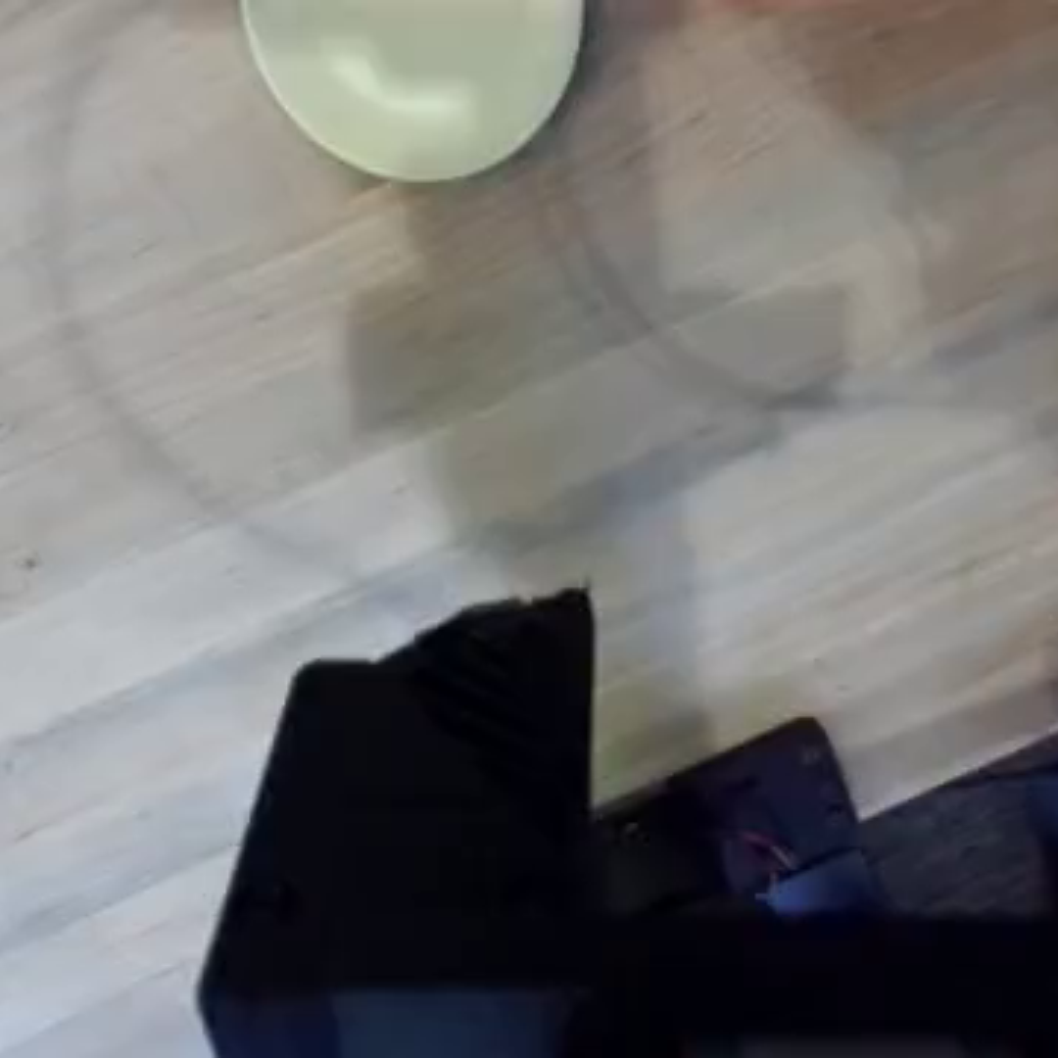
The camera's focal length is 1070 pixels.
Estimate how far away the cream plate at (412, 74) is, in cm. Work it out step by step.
Actual size ~ 10.2 cm
Edges: (271, 92), (565, 92)
Size in pixels = 565 - 271 = 294 px
Distance = focal length * actual size / size in pixels = 1070 * 10.2 / 294 = 37.1 cm
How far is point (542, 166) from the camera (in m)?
0.40
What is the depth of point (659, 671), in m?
0.48
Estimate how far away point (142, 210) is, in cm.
38.2
